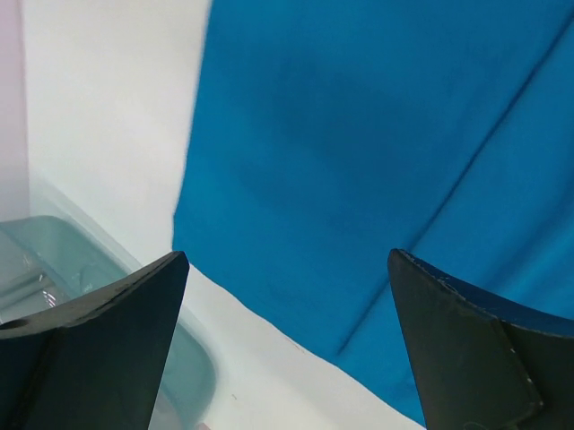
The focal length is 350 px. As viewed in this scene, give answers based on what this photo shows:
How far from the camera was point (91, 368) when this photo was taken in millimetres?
80

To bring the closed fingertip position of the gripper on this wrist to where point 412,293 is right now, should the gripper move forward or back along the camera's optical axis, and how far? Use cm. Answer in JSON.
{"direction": "back", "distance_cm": 2.7}

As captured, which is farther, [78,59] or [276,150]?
[78,59]

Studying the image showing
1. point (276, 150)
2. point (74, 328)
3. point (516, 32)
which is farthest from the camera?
point (276, 150)

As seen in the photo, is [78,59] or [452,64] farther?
[78,59]

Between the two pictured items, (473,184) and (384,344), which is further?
(384,344)

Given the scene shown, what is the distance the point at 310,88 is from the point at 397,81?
52 mm

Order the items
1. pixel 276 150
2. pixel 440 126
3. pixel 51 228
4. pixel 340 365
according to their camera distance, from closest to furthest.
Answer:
pixel 440 126 < pixel 276 150 < pixel 340 365 < pixel 51 228

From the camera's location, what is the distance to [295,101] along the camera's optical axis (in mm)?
220

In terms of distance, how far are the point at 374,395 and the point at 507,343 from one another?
243mm

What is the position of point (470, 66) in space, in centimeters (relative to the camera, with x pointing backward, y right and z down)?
(-16.8, 8.7, -7.3)

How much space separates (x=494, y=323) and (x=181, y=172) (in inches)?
10.57

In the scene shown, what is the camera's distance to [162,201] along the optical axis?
325 millimetres

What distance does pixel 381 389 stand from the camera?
0.270m

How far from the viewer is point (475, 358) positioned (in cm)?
8.2

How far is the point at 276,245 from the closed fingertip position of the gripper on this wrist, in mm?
123

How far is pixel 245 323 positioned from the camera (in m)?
0.331

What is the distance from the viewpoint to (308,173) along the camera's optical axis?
0.234m

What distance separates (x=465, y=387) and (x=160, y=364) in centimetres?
9.6

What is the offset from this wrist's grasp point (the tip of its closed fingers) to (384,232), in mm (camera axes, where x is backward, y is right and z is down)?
(-72, 61, -8)

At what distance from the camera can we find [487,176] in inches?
7.10

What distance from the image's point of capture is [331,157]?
221 millimetres

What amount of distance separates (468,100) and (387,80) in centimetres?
4.2

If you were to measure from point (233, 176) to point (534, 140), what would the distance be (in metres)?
0.190

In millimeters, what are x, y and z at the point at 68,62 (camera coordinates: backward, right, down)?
(-320, -205, -144)

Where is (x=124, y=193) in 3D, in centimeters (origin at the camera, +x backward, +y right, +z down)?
(-35.2, -16.7, -2.4)

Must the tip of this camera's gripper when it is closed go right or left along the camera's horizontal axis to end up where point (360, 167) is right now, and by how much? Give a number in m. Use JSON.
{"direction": "right", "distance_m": 0.045}
